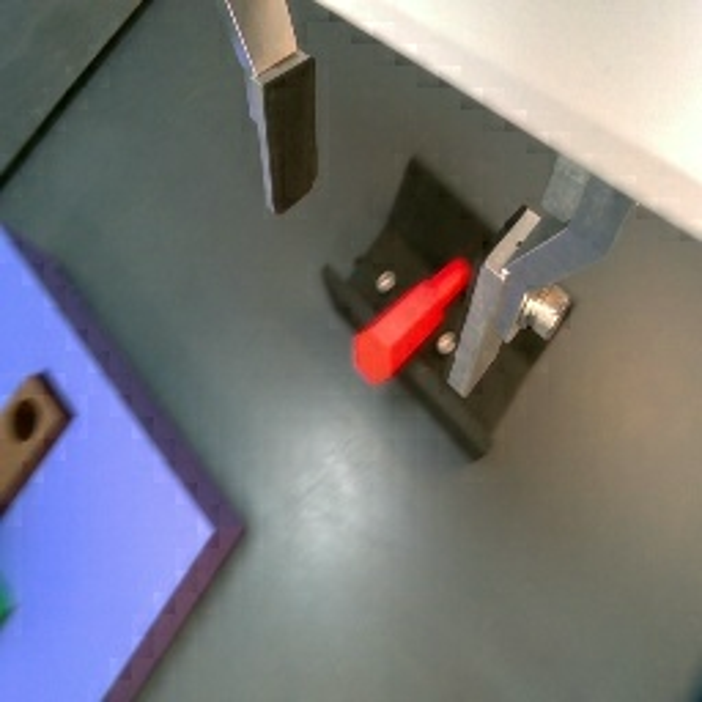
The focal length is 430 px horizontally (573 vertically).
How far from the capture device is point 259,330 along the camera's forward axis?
303 millimetres

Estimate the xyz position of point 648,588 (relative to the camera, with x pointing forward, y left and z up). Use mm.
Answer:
(242, -174, -100)

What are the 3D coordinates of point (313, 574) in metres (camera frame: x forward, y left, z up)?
(0.267, 0.018, -0.103)

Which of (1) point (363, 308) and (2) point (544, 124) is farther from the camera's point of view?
(1) point (363, 308)

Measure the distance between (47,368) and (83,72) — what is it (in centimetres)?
22.7

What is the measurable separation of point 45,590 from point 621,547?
12.78 inches

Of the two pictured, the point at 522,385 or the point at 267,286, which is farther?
the point at 267,286

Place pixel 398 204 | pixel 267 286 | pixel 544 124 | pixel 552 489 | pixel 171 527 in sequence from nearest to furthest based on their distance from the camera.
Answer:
1. pixel 544 124
2. pixel 171 527
3. pixel 552 489
4. pixel 398 204
5. pixel 267 286

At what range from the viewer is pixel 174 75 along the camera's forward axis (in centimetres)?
35.7

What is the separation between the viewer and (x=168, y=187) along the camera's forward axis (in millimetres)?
336

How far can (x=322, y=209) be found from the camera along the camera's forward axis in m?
0.315

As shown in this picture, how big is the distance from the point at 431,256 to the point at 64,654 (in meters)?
0.272

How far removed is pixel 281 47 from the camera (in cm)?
14.2

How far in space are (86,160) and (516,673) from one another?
0.418m

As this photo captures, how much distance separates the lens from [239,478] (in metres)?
0.284

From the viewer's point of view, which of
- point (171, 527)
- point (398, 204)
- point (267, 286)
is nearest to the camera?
point (171, 527)

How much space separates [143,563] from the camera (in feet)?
0.746

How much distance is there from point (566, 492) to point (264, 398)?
195mm

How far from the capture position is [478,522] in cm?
26.0

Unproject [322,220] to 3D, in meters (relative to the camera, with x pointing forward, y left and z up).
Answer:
(0.313, 0.015, 0.073)

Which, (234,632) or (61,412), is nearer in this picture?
(61,412)

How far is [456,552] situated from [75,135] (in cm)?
38.5

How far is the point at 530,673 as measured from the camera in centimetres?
24.1
